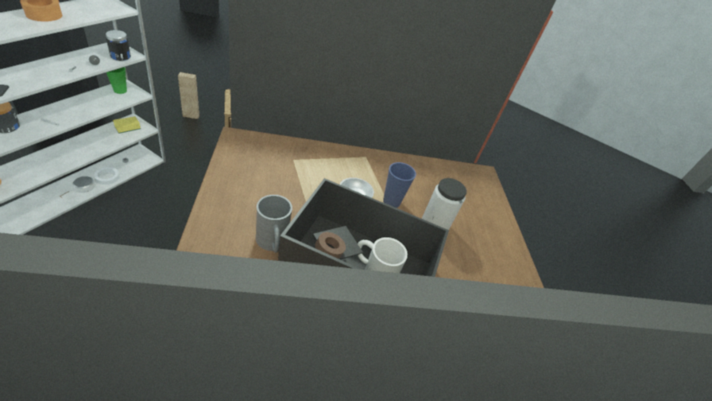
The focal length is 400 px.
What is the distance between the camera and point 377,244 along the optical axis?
851 mm

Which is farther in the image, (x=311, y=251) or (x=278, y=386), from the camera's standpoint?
(x=311, y=251)

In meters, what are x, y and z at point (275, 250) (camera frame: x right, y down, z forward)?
(-0.167, 0.103, 0.838)

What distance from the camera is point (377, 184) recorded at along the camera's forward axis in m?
1.12

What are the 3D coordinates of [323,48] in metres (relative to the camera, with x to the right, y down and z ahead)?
(-0.093, -0.439, 1.172)

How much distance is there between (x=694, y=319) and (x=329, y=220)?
79.4 cm

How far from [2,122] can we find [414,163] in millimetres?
1543

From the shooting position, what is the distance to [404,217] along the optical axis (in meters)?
0.89

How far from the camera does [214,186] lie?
1.00 m

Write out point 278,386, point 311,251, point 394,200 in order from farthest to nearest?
point 394,200
point 311,251
point 278,386

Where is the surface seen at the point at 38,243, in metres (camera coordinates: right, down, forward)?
(-0.148, 0.020, 0.188)

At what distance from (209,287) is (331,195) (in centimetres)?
74.5

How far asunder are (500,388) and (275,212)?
69.6 centimetres

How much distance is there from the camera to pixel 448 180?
97.4 cm

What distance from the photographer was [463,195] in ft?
3.10

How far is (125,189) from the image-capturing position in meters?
1.99

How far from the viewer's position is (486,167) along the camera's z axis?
128.7cm

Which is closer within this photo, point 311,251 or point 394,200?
point 311,251

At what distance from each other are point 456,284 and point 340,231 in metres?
0.67

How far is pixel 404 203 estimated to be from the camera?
1090 millimetres

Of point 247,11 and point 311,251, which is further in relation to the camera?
point 247,11

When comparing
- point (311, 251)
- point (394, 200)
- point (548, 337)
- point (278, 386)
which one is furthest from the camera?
point (394, 200)

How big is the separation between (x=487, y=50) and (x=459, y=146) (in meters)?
0.35
